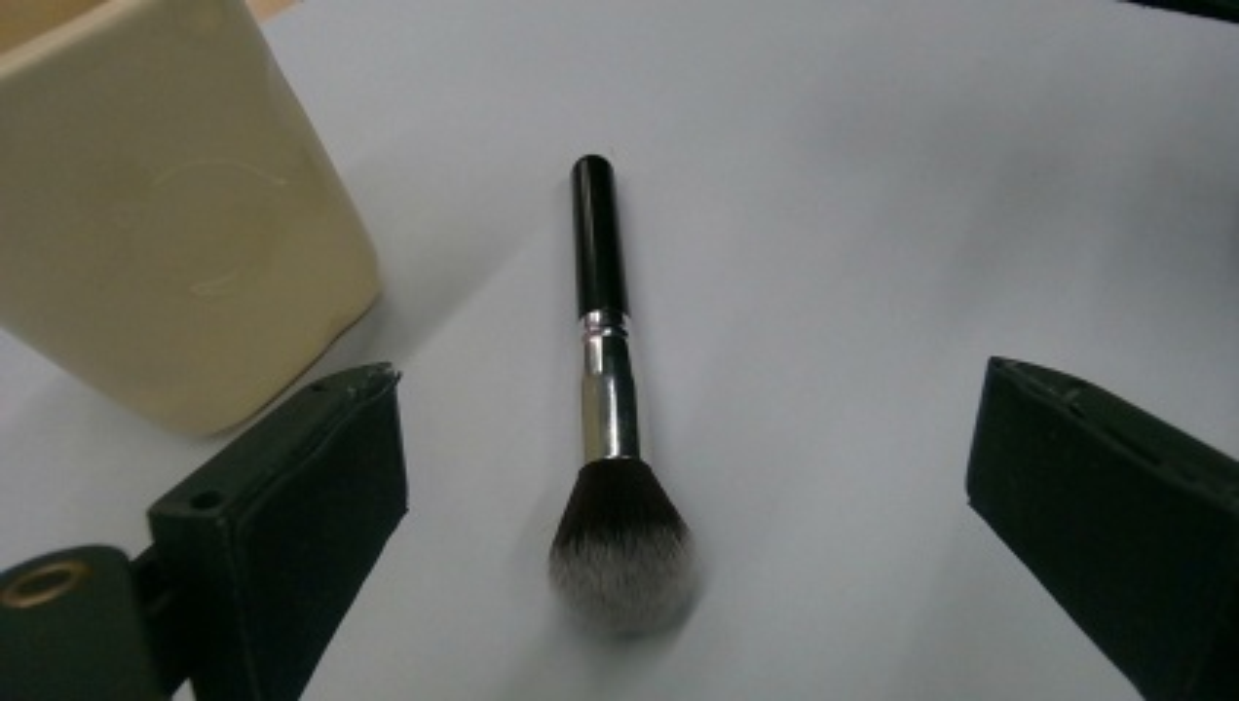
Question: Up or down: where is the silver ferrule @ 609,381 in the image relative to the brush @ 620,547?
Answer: up

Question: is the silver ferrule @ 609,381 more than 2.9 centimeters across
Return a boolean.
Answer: false

